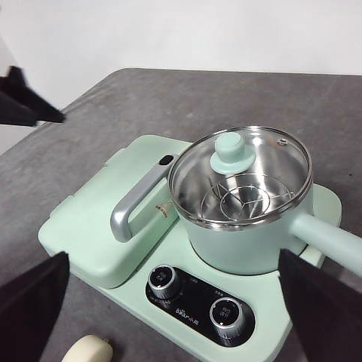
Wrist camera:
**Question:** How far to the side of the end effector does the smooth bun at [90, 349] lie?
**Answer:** 9.4 centimetres to the left.

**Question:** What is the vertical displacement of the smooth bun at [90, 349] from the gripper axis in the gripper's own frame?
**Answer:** Approximately 24.5 centimetres down.

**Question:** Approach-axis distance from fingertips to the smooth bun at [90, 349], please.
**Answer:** It's 18.5 centimetres.

